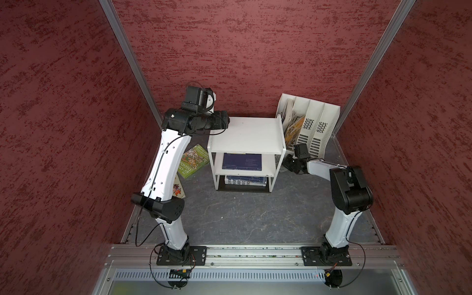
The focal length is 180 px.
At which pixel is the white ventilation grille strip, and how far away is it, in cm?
(163, 275), 71.5 cm
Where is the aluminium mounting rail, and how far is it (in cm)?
(217, 256), 76.7 cm
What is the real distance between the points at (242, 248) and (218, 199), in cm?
24.9
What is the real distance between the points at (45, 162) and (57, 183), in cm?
7.5
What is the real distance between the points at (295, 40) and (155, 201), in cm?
87.1
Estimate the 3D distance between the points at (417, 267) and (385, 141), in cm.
51.2
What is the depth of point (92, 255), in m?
0.68
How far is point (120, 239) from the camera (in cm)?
84.0
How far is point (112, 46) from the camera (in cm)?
77.6
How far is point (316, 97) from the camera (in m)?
1.08
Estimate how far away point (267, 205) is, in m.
0.90
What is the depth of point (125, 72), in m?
0.87
